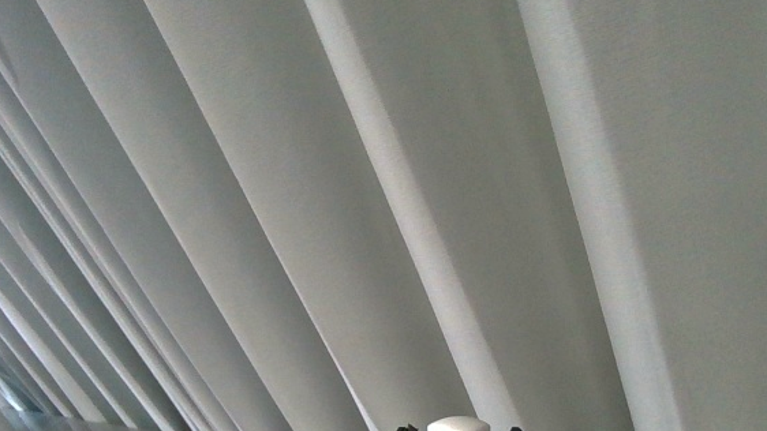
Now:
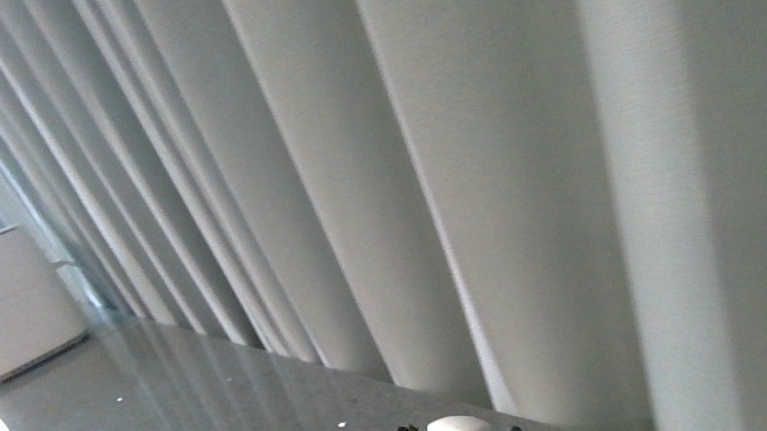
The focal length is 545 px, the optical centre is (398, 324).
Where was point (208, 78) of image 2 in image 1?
[128, 223]
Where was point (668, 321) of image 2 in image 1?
[478, 390]
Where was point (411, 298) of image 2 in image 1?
[311, 383]
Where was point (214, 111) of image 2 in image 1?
[135, 248]
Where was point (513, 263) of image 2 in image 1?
[378, 355]
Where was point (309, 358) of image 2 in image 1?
out of view
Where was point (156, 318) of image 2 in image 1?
[84, 417]
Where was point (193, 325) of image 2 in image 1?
[123, 420]
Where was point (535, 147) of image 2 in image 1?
[379, 275]
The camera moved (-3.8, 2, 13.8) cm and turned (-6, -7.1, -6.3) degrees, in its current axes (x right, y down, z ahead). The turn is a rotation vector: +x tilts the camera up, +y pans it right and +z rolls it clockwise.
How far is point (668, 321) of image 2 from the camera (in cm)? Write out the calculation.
In image 1: (478, 390)
Lens distortion: small
Corrected for the turn = (478, 390) rotated by (6, 7.1, 6.3) degrees = (543, 346)
Shift in x = 543 - 668 = -125 px
Pixels from centre = 543 - 398 = 145 px
Depth = (focal length × move right - pixels from centre × move ahead) / shift = (545 × (-3.8) - 145 × 13.8) / (-125) = (-2071 - 2001) / (-125) = -4072 / (-125) = 32.6 cm
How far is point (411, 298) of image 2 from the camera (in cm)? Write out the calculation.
In image 1: (311, 383)
Lens distortion: small
Corrected for the turn = (311, 383) rotated by (6, 7.1, 6.3) degrees = (377, 319)
Shift in x = 377 - 411 = -34 px
Pixels from centre = 377 - 398 = -21 px
Depth = (focal length × move right - pixels from centre × move ahead) / shift = (545 × (-3.8) - (-21) × 13.8) / (-34) = (-2071 - (-289.8)) / (-34) = -1781.2 / (-34) = 52.4 cm
